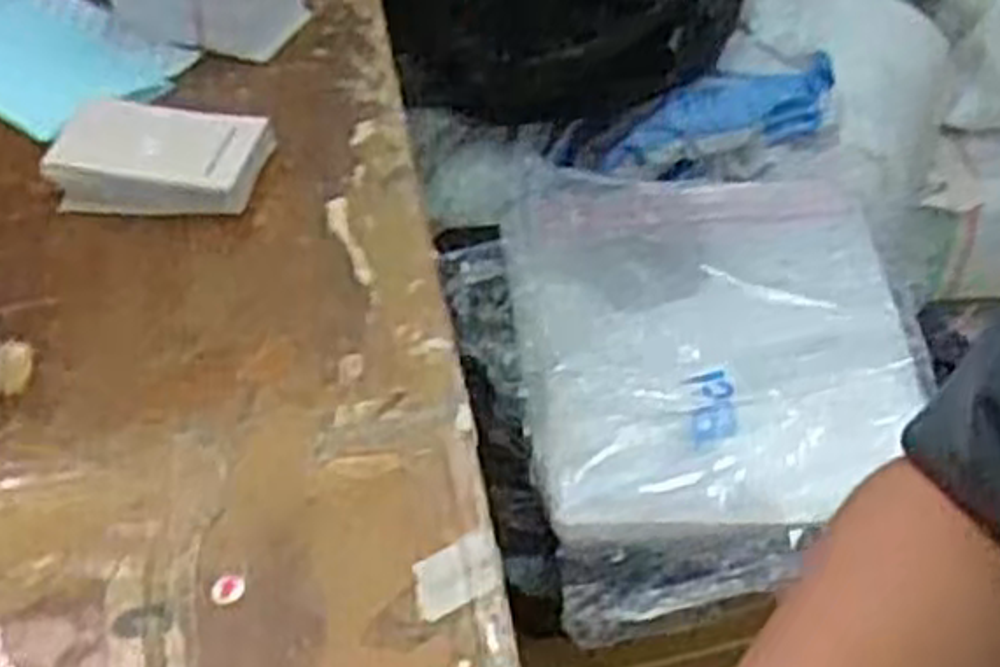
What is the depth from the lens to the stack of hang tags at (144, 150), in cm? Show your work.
Edges: (45, 153), (265, 165)
Physical size across the line of sight ≈ 9.8 cm
Size in the image = sqrt((265 - 45)^2 + (165 - 153)^2) = 220 px
Focal length ≈ 1270 px
Depth = focal length * physical size / size in the image = 1270 * 9.8 / 220 = 56.6 cm
